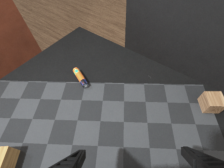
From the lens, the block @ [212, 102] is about 18.9 cm away.
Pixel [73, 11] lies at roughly 188.2 cm from the camera.
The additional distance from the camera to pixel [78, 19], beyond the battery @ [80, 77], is 153.4 cm.
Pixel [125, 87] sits 23.9 cm from the camera.
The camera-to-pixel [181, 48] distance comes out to 47.0 cm.
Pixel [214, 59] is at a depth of 42.4 cm.
